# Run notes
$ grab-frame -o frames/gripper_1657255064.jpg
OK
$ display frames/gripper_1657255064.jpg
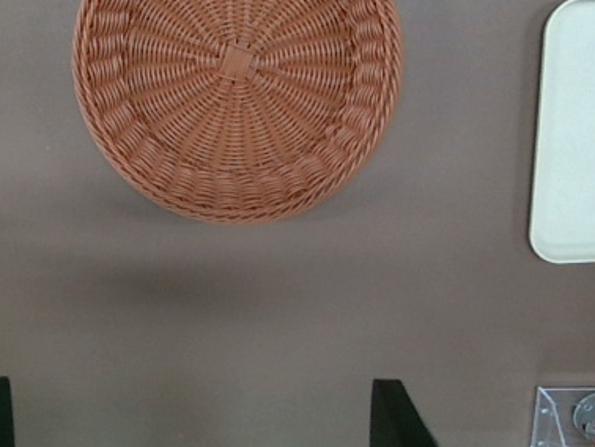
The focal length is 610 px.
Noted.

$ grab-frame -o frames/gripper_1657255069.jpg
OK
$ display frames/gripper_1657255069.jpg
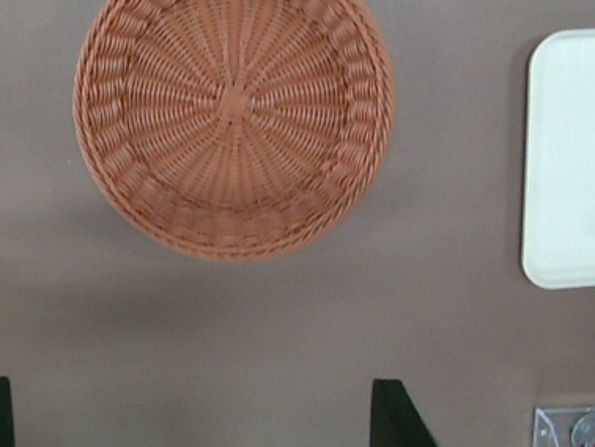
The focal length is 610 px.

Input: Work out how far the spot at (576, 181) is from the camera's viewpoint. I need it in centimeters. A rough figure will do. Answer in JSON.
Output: {"value_cm": 66}
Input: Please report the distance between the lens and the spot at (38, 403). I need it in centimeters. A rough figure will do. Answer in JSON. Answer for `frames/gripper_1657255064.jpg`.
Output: {"value_cm": 67}
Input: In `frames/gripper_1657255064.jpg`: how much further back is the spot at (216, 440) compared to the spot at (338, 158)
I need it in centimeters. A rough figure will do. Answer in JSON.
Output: {"value_cm": 13}
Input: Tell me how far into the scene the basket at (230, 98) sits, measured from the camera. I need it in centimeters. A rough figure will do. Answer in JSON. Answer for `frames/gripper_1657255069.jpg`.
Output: {"value_cm": 59}
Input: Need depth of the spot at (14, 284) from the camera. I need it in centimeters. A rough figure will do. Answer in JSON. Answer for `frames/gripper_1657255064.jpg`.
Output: {"value_cm": 63}
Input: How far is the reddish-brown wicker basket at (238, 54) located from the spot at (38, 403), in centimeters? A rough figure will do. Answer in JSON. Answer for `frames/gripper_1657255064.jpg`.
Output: {"value_cm": 45}
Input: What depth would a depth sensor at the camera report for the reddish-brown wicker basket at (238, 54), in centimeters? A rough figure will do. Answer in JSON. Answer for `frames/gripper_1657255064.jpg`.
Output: {"value_cm": 57}
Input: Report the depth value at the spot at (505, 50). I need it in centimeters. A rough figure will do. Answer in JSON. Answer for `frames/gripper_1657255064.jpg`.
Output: {"value_cm": 60}
